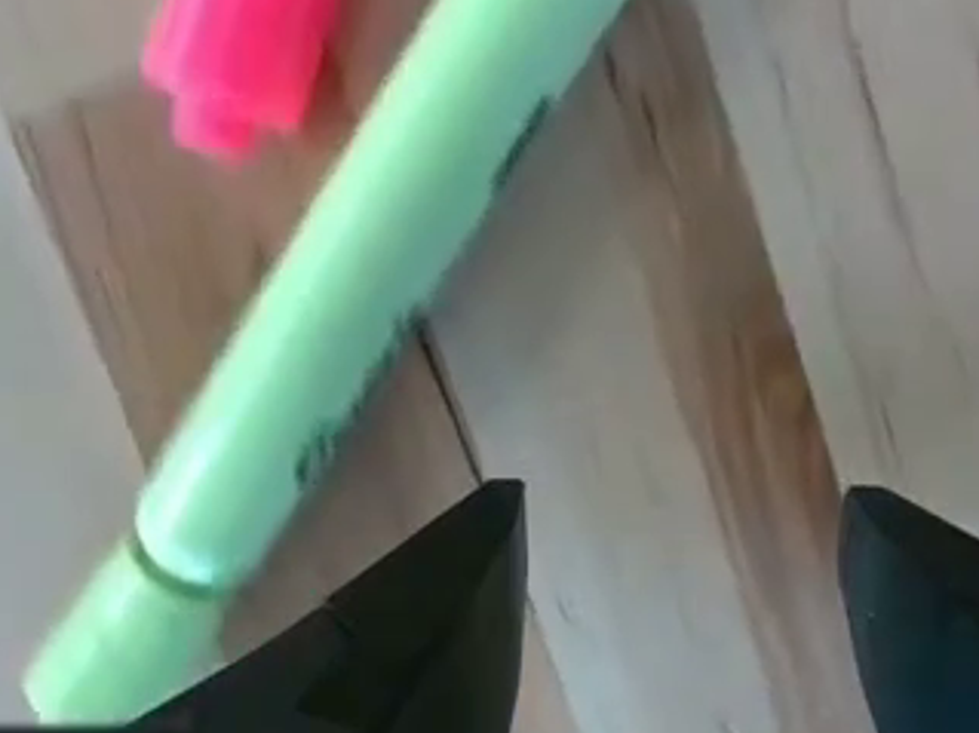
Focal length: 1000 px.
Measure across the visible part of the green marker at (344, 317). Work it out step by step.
True size ≈ 1.7 cm
Opposite edges: (270, 270), (394, 349)
Size in pixels = √((394 - 270)² + (349 - 270)²) = 147 px
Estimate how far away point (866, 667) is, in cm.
9.8
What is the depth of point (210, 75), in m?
0.109
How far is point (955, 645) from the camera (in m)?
0.080
